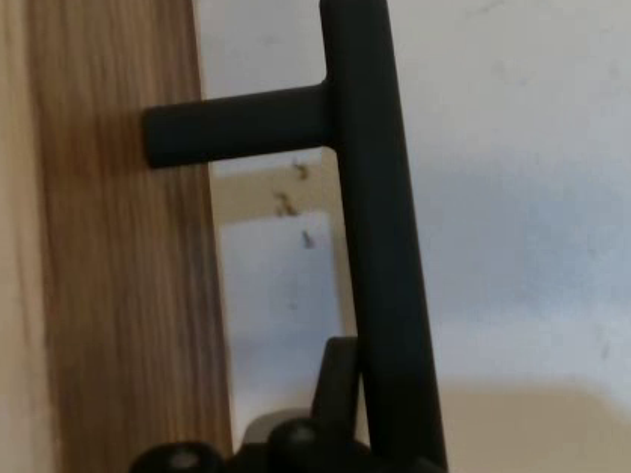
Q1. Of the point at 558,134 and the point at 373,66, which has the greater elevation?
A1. The point at 373,66

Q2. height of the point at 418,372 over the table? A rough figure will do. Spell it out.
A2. Eight centimetres

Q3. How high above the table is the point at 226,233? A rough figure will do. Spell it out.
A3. Zero centimetres

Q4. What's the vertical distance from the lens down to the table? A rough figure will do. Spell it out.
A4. Twenty-six centimetres

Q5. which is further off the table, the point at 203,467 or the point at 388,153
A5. The point at 203,467

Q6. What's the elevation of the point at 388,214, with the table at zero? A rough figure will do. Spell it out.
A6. Eight centimetres

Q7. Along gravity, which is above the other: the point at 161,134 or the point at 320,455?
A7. The point at 320,455

